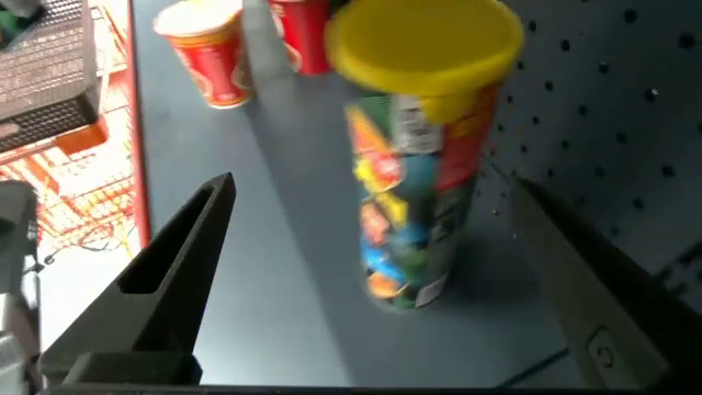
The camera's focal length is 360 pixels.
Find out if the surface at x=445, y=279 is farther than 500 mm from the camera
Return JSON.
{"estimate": false}

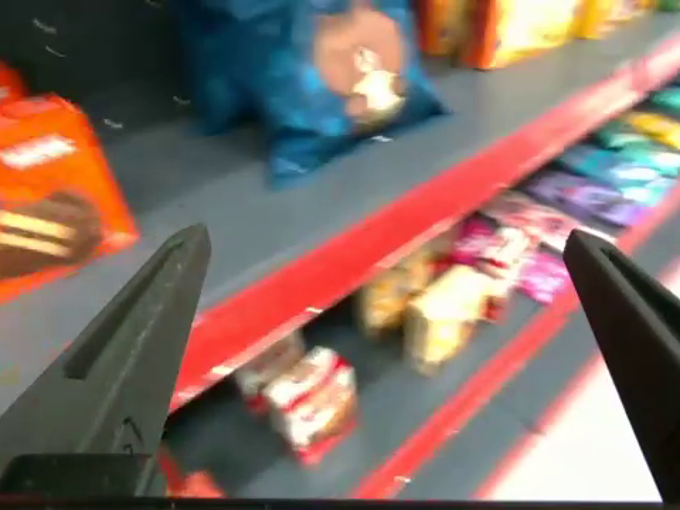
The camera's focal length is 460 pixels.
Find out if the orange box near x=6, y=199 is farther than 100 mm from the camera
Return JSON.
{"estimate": true}

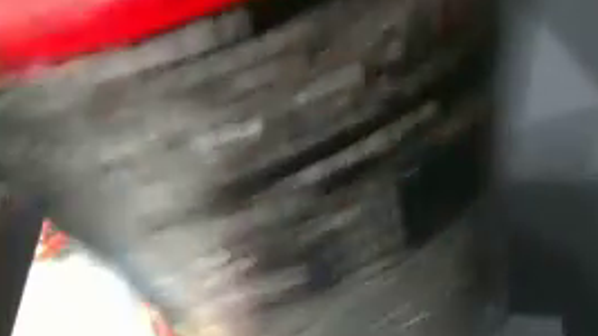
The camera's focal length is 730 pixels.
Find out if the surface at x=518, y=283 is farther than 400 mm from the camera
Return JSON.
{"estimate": false}

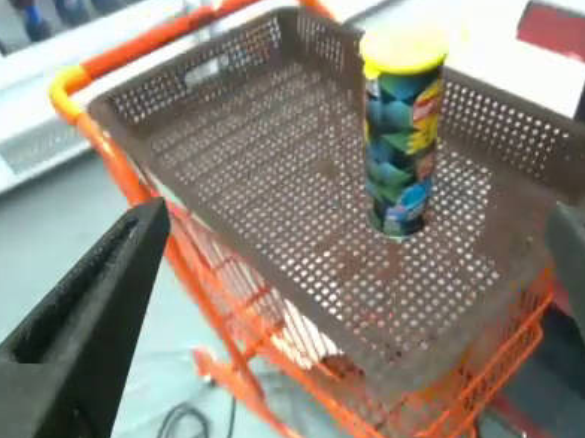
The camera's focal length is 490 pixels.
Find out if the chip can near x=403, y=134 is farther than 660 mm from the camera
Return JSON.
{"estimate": false}

